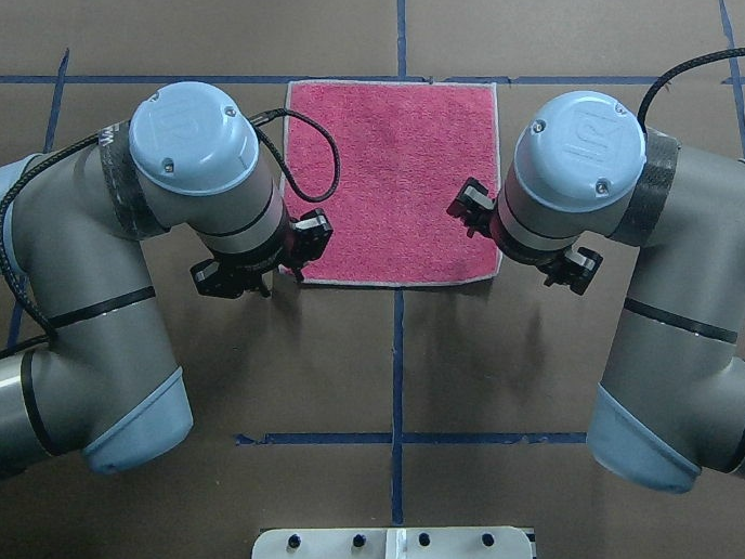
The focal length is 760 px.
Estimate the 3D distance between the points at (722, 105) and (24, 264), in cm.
74.3
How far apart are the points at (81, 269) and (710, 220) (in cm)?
41.0
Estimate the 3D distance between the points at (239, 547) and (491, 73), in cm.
56.7
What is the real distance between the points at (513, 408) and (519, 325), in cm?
8.4
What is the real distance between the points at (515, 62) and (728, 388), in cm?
50.9
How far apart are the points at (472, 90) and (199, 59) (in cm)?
32.7
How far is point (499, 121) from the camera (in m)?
0.880
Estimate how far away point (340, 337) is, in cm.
79.1
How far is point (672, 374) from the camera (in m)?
0.477
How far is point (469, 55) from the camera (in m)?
0.910
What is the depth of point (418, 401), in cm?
76.6
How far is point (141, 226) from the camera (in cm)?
52.3
